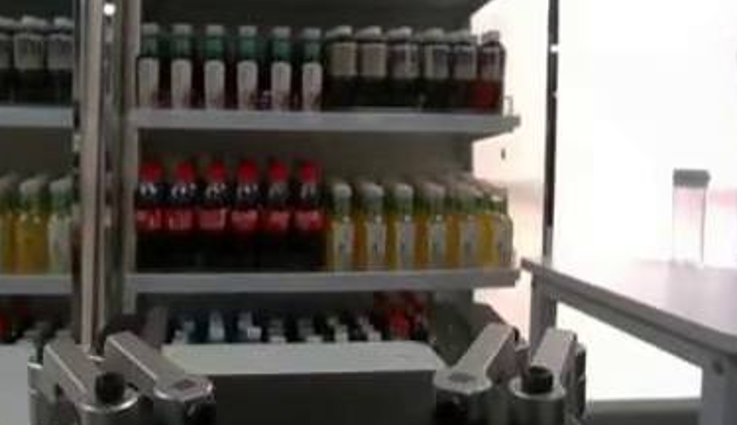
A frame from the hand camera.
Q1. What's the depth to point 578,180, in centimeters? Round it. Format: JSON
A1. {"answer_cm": 216}

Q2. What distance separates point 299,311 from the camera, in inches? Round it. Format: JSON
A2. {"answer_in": 66}

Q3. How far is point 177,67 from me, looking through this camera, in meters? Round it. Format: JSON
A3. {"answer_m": 1.37}

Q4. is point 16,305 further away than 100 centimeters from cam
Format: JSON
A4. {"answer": true}

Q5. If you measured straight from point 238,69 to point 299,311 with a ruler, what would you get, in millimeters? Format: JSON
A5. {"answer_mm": 637}

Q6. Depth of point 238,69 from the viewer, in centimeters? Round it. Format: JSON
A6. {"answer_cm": 140}

